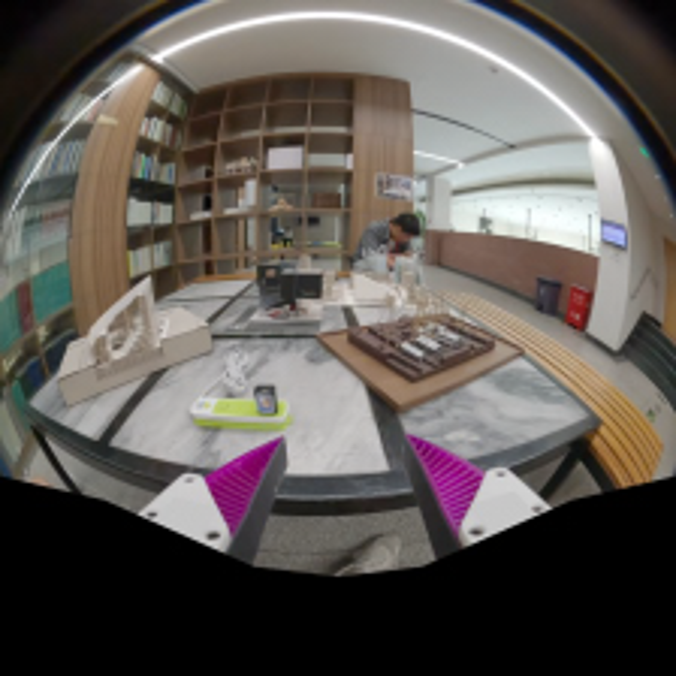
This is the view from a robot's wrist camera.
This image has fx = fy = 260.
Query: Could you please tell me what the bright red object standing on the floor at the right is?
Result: It appears to be a red waste bin.
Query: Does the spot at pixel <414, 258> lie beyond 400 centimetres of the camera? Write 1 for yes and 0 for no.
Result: 0
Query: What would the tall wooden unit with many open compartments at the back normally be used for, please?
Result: Storing and displaying items
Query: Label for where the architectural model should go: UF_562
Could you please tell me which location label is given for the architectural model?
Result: UF_562
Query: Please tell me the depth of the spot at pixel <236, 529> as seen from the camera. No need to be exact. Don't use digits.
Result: Seven centimetres.
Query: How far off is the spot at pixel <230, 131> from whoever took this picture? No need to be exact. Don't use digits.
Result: Two hundred forty-six centimetres.
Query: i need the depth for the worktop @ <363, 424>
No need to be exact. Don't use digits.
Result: Forty-nine centimetres.
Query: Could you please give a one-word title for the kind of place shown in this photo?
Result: Library
